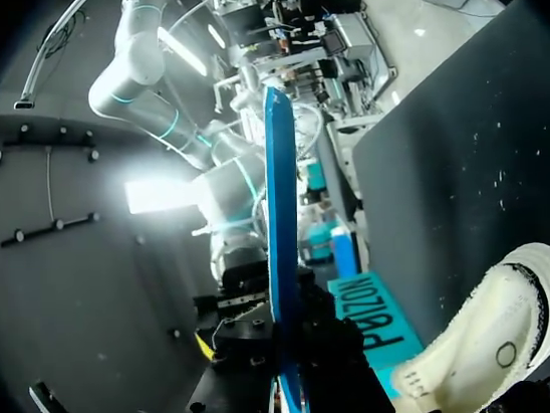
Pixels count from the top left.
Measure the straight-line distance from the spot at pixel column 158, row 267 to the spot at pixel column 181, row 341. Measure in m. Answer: ~1.20 metres
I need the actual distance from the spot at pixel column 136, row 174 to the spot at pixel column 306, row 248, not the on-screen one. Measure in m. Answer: ~2.28 metres
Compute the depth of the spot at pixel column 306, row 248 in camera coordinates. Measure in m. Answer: ~1.97 metres
